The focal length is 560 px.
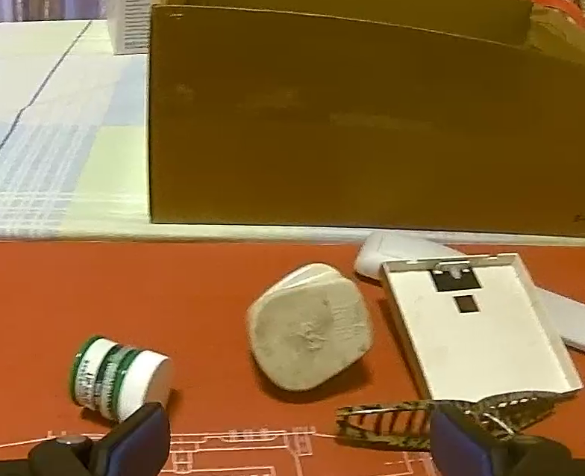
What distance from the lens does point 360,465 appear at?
0.207 meters

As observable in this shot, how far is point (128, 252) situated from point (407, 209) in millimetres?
166

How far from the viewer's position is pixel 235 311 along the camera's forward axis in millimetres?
270

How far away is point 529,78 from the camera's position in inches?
11.17

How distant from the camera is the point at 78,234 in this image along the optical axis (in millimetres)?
302

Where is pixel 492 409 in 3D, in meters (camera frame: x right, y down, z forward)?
(0.085, 0.072, 0.218)

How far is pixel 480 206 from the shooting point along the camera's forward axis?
0.339 m

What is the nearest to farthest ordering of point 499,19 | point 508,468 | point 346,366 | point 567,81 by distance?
point 508,468
point 346,366
point 567,81
point 499,19

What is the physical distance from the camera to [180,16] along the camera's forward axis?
9.62 inches

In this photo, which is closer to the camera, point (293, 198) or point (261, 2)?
point (293, 198)

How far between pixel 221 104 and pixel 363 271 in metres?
0.116

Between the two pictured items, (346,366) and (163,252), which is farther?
(163,252)

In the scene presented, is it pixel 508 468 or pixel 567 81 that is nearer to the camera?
pixel 508 468

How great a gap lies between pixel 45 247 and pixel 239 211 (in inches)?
4.44

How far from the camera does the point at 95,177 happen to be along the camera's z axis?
1.147ft

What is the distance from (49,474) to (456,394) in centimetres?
19.4

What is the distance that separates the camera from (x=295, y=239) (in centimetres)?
32.4

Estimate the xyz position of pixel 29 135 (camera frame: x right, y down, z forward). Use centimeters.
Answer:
(-19.9, -8.0, 38.5)

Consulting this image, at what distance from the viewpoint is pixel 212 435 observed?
0.690 ft

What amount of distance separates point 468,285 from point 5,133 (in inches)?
13.67

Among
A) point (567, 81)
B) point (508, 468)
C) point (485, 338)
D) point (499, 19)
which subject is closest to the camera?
point (508, 468)

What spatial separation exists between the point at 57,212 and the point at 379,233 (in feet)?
0.631

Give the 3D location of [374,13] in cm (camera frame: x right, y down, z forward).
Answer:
(7.1, -19.7, 45.8)
